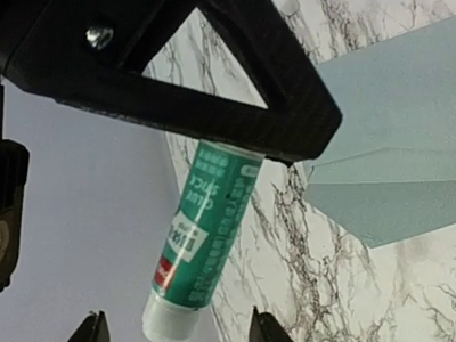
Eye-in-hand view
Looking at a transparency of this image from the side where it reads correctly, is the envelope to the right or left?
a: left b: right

b

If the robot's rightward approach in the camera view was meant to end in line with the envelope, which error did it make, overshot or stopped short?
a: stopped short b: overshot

a

